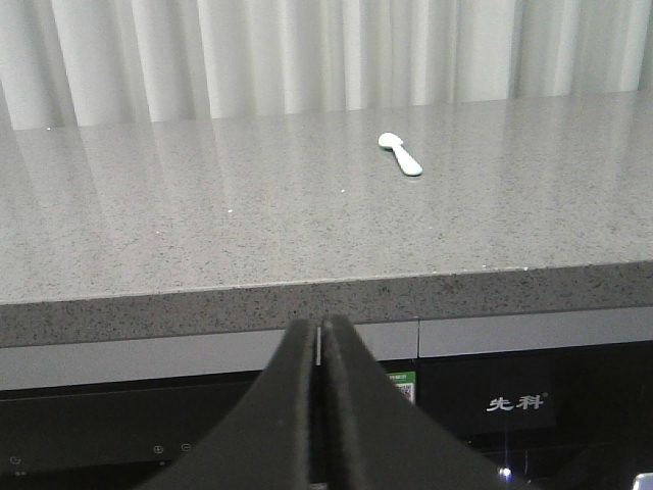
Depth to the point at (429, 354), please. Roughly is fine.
43 centimetres, roughly.
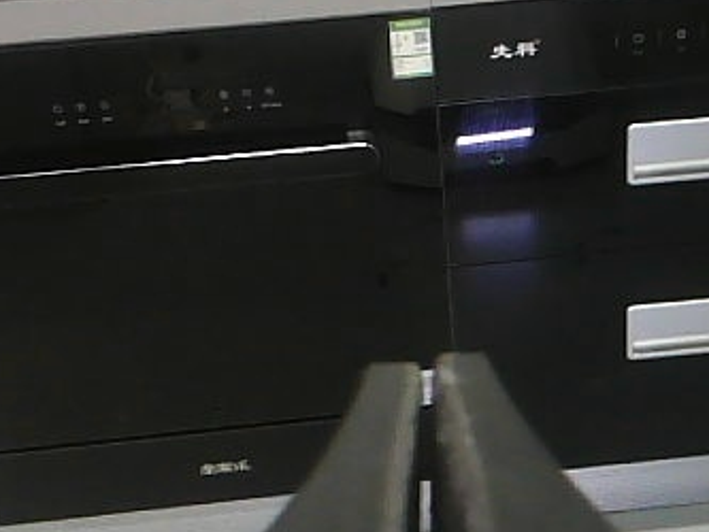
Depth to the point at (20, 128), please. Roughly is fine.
114 centimetres, roughly.
